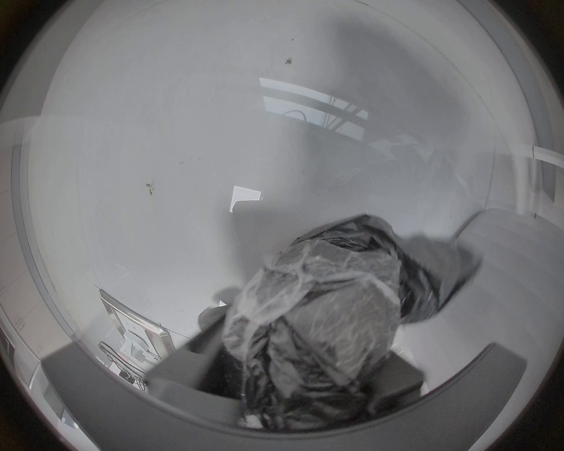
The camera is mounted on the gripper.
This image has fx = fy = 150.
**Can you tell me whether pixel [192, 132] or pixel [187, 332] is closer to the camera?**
Pixel [192, 132] is in front.

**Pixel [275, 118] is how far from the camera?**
The depth is 8.5 cm.

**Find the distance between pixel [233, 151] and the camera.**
About 8.9 cm.

